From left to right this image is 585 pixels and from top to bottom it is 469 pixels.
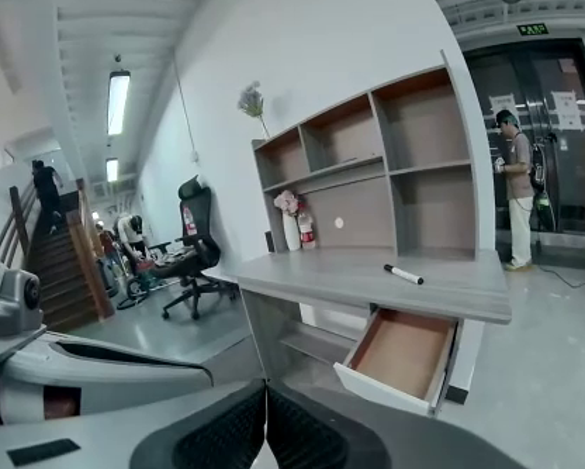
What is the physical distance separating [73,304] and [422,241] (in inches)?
127.53

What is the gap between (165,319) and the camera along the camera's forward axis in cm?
156.7

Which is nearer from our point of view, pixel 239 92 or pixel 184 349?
pixel 184 349

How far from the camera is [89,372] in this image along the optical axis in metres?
0.046

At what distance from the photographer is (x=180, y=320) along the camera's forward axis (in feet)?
4.920

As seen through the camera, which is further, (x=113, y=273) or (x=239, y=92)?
(x=113, y=273)

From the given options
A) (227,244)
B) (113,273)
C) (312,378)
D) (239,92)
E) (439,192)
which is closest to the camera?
(439,192)

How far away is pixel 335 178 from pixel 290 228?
1.117 ft

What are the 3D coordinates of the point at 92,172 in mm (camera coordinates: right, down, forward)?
(-4200, -1559, 3446)

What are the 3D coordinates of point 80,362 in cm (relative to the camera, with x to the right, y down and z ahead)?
(-8.0, 4.5, 4.7)

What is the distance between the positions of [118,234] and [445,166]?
377.4 cm

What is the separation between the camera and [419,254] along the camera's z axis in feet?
2.230

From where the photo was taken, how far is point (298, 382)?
1011 millimetres

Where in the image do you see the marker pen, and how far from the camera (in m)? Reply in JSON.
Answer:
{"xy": [404, 275], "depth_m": 0.509}

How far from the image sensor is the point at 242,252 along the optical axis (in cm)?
168.1

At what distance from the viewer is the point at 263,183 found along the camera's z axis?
109.2 cm

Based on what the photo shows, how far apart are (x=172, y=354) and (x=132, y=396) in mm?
1372

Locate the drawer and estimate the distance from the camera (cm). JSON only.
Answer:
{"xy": [407, 351], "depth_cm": 41.9}

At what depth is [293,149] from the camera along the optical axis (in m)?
1.063
